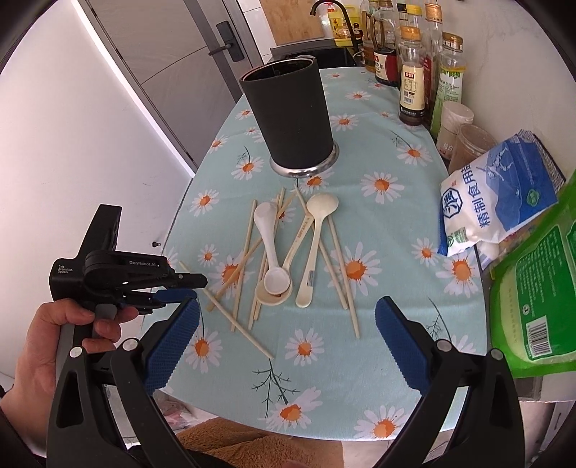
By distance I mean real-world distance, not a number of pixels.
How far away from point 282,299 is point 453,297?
194 millimetres

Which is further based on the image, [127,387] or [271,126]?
[271,126]

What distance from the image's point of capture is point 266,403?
0.617ft

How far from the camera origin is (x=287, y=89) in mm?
216

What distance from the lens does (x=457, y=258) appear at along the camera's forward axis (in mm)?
205

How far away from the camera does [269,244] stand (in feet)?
0.873

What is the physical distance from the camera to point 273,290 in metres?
0.244

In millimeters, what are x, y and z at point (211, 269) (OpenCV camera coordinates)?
(-102, 41, 293)

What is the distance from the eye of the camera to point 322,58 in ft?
2.643

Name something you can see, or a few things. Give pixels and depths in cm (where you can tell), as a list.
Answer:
- beige spoon [315, 237]: 26.4 cm
- green bag [540, 295]
- white spoon [268, 234]: 27.1 cm
- daisy tablecloth [381, 223]: 25.7 cm
- blue-white salt bag [500, 187]
- black utensil holder [289, 115]: 24.8 cm

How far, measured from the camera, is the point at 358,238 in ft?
0.843

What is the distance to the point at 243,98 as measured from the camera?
0.585m

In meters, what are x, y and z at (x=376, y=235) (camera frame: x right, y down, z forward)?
(0.109, -0.005, 0.252)

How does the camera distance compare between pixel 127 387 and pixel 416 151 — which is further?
pixel 416 151

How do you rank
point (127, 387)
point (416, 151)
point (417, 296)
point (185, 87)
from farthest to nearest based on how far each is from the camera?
point (185, 87)
point (416, 151)
point (417, 296)
point (127, 387)

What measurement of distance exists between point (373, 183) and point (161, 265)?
0.282m

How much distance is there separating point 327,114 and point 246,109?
0.344 m

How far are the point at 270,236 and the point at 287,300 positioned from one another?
0.080 metres
